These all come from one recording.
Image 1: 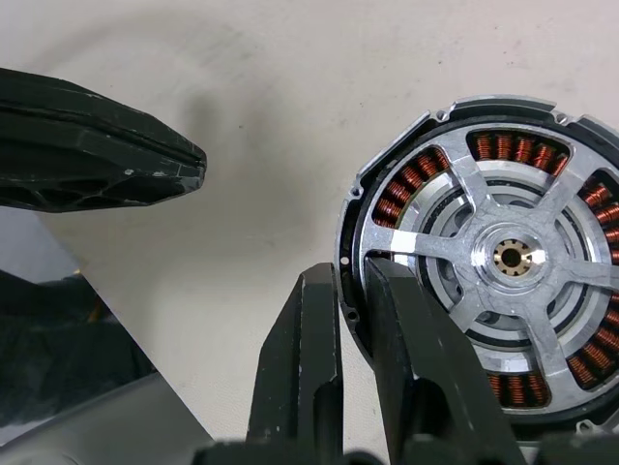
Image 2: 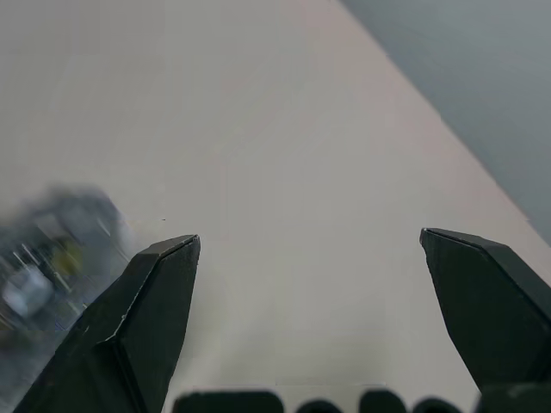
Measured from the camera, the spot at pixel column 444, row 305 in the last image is 9cm away.
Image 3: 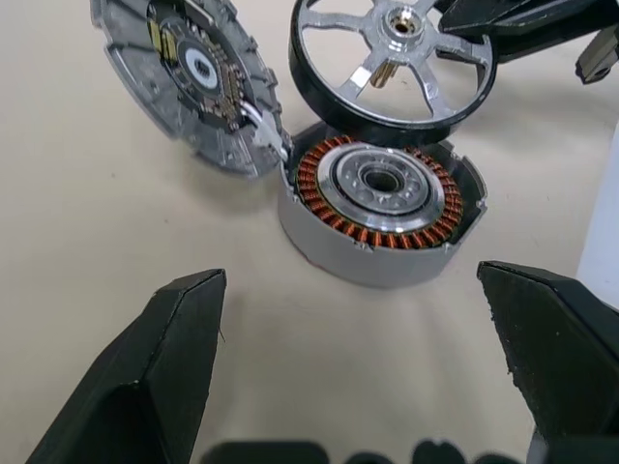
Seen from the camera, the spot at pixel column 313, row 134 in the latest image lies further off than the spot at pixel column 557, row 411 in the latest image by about 9cm.
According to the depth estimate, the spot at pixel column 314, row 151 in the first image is 15cm from the camera.
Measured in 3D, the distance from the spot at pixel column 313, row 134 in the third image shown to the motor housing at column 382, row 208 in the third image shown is 4cm.
